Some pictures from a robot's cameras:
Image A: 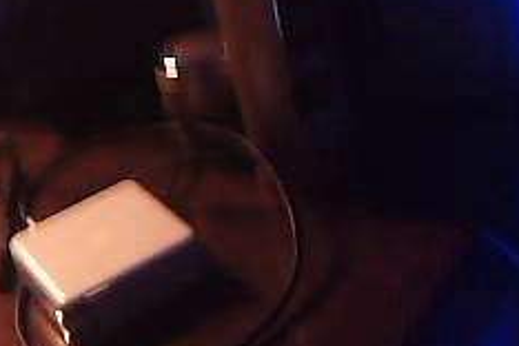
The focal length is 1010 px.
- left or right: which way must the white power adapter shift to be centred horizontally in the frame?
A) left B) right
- B
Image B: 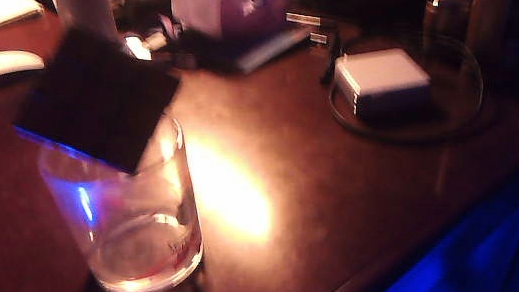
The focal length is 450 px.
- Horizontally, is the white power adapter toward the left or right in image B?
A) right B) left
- A
